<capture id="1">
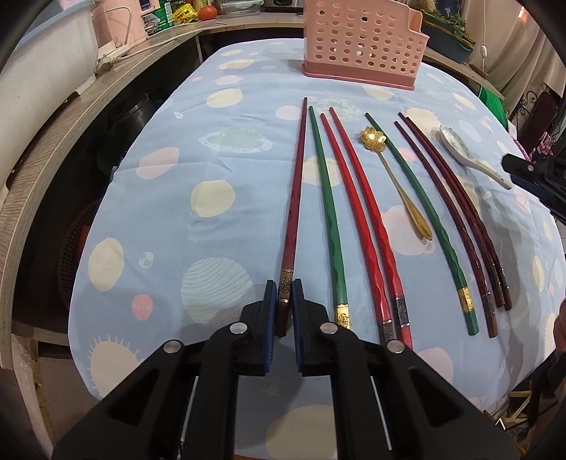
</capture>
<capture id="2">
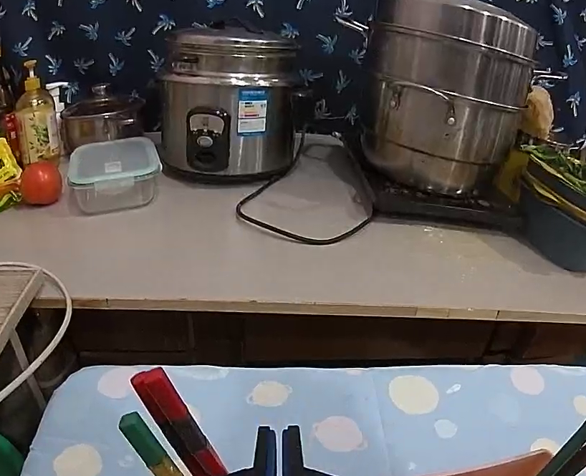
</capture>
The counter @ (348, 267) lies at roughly 56.4 centimeters from the camera.
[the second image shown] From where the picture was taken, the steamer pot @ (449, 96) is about 59.5 centimeters away.
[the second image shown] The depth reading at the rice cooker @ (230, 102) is 67.2 centimeters.
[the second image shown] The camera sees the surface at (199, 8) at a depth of 85.4 centimeters.
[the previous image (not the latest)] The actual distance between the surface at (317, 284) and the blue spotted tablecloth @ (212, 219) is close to 8.6 centimeters.
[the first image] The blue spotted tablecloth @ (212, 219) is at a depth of 15.0 centimeters.
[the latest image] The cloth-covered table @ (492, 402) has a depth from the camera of 41.5 centimeters.
